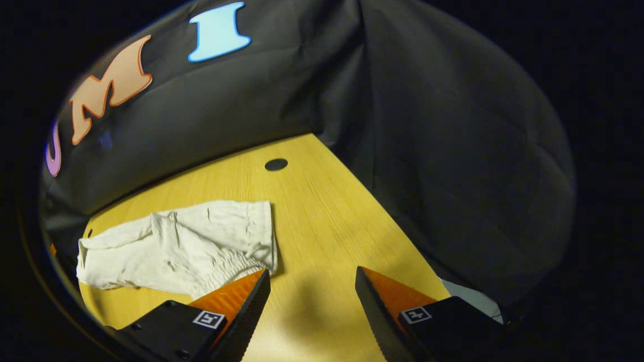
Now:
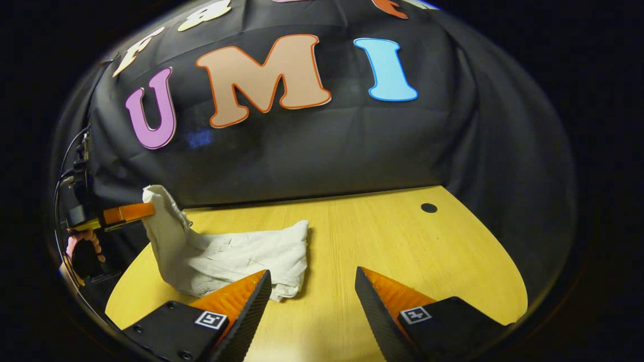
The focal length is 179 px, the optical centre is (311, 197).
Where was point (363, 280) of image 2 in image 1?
on the gripper
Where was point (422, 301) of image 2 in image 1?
on the gripper
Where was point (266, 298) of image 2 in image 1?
on the gripper
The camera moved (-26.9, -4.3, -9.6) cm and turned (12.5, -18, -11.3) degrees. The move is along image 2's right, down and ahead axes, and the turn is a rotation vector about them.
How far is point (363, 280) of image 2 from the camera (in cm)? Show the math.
Same point in image 1: it moves with the camera, so can't triangulate
Estimated depth ≈ 13.4 cm
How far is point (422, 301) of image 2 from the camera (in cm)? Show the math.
Same point in image 1: it moves with the camera, so can't triangulate
Estimated depth ≈ 8.0 cm
